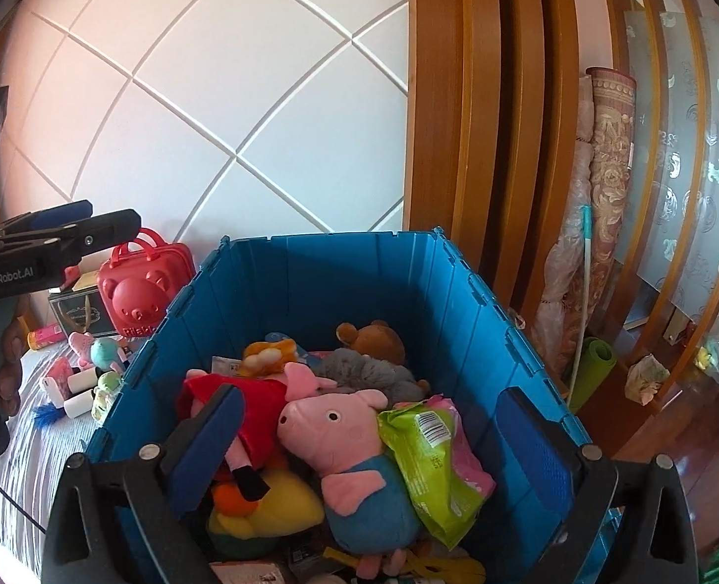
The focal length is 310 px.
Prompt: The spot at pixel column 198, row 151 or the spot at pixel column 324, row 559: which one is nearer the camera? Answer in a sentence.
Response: Looking at the spot at pixel column 198, row 151 and the spot at pixel column 324, row 559, the camera sits closer to the spot at pixel column 324, row 559.

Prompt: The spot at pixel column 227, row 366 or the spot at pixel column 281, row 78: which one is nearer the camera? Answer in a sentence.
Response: Looking at the spot at pixel column 227, row 366 and the spot at pixel column 281, row 78, the camera sits closer to the spot at pixel column 227, row 366.

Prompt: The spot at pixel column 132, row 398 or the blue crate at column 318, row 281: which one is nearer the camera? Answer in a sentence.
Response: Looking at the spot at pixel column 132, row 398 and the blue crate at column 318, row 281, the camera sits closer to the spot at pixel column 132, row 398.

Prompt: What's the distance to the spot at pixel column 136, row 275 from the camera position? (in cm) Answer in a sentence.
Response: From the lens, the spot at pixel column 136, row 275 is about 62.5 centimeters away.

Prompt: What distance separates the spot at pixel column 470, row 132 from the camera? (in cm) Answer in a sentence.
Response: Along the camera's viewing axis, the spot at pixel column 470, row 132 is 60.6 centimeters out.

